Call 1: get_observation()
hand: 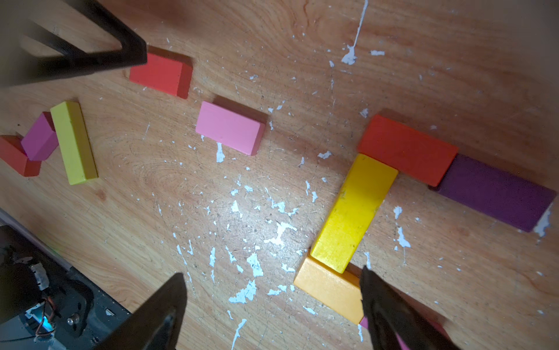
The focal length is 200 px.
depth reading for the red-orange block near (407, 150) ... 14.2 cm
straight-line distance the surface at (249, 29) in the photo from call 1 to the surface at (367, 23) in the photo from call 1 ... 10.0 cm
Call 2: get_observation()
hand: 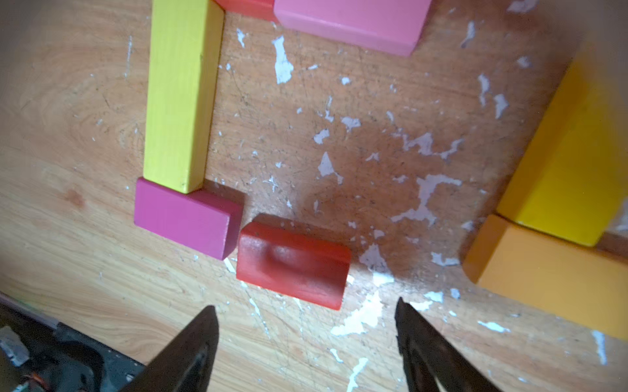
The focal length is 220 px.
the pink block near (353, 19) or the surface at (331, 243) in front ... the pink block near (353, 19)
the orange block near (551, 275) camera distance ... 9.5 cm
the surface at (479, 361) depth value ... 12.6 cm
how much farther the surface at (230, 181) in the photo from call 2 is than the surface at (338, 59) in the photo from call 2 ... 2.4 cm
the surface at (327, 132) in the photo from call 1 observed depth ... 16.9 cm
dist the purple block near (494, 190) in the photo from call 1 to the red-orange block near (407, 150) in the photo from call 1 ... 5.9 cm
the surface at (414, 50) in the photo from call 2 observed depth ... 9.9 cm
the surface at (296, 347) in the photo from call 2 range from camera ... 14.6 cm
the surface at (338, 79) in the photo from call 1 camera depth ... 16.3 cm
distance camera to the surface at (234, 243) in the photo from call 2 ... 13.3 cm
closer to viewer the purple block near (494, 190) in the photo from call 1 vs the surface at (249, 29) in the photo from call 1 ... the purple block near (494, 190) in the photo from call 1
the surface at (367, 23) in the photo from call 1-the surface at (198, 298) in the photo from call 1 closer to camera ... the surface at (367, 23) in the photo from call 1
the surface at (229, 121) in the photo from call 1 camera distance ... 17.5 cm
